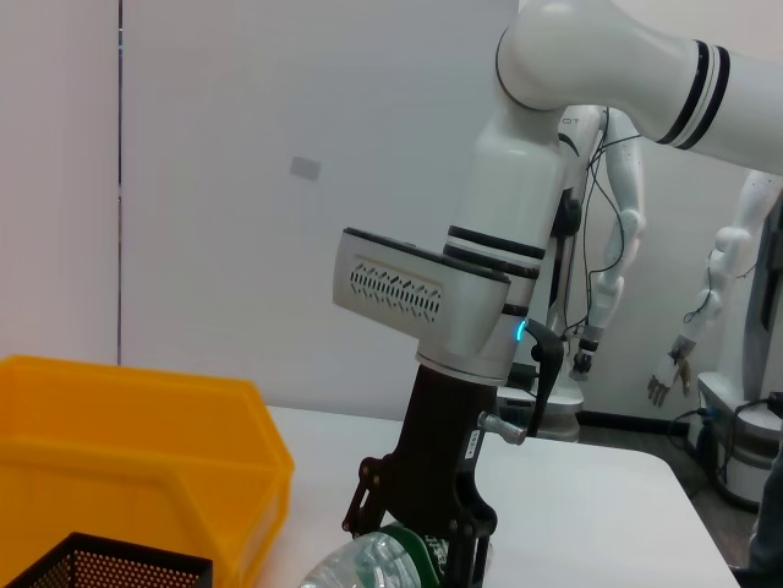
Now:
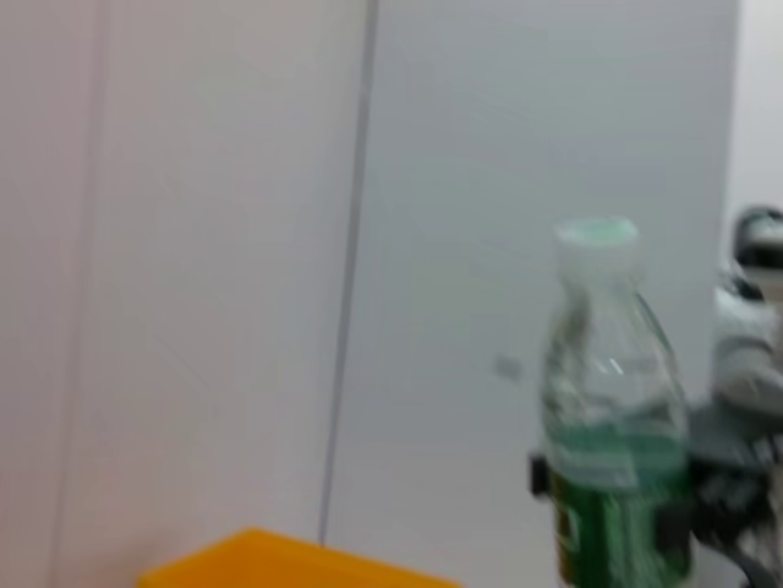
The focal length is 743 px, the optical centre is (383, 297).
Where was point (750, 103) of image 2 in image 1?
out of view
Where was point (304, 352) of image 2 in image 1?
[82, 174]
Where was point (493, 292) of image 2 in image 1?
[293, 98]
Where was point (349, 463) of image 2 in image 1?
[153, 293]
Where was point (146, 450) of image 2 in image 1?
out of view
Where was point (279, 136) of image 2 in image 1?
out of view
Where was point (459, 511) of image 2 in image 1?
[274, 330]
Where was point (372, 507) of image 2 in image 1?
[183, 335]
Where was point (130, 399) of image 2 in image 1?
out of view
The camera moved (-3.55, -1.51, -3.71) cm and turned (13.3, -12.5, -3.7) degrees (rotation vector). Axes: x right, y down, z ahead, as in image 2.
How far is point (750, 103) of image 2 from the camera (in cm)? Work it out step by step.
In image 1: out of view, so can't triangulate
Depth by eye ~ 247.4 cm
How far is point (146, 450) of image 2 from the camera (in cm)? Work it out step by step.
In image 1: out of view, so can't triangulate
Depth by eye ~ 59.8 cm
